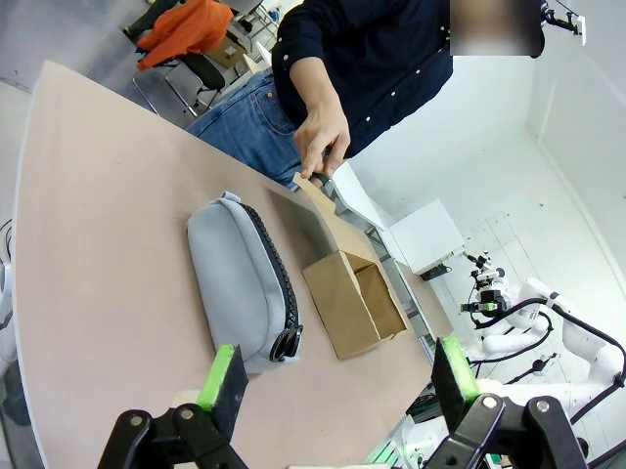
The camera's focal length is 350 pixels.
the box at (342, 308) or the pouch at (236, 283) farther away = the box
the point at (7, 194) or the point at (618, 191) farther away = the point at (618, 191)
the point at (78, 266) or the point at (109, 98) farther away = the point at (109, 98)
